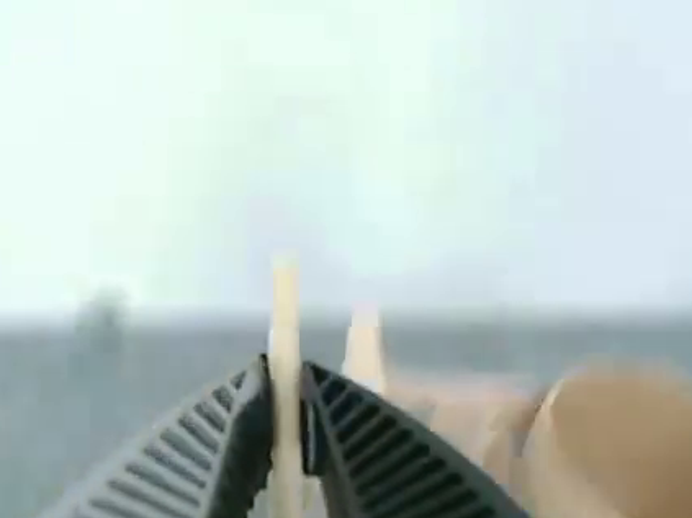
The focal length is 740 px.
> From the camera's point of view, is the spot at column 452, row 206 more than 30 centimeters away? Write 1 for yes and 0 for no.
1
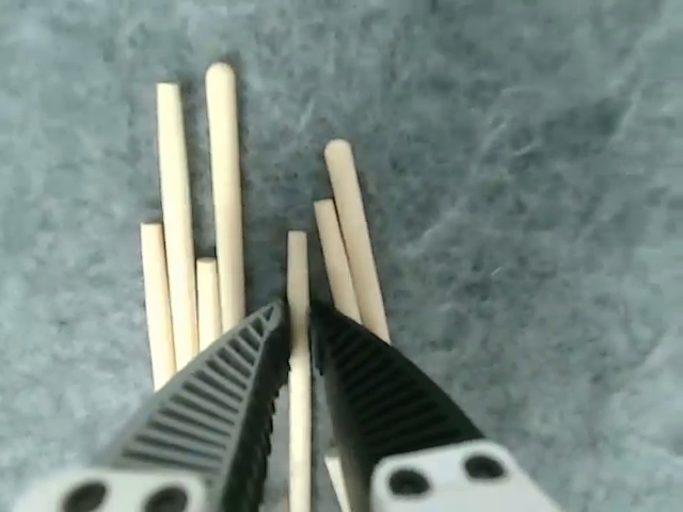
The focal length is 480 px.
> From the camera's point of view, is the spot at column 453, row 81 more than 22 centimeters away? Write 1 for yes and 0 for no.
0
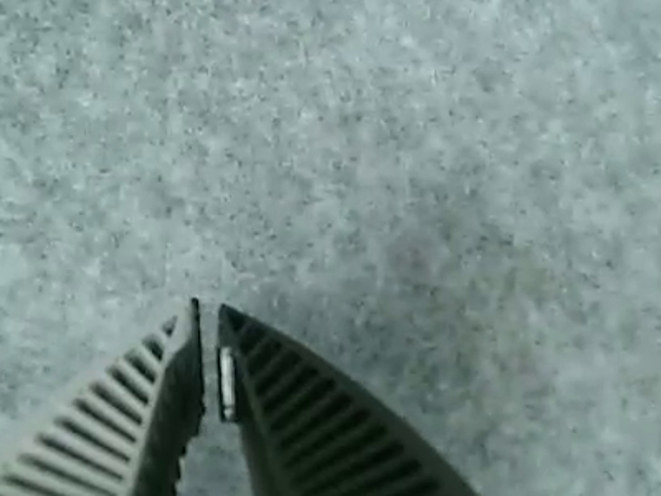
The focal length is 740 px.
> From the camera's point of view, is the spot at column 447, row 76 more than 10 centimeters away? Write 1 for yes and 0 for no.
1
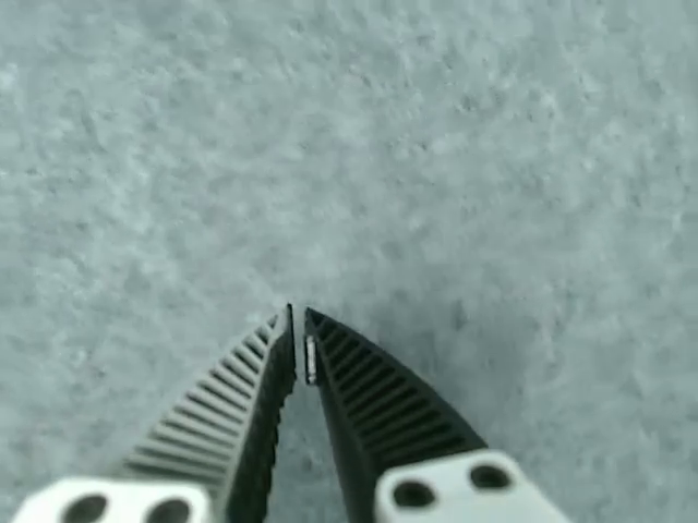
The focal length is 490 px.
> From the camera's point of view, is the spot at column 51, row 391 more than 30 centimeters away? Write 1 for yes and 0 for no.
0
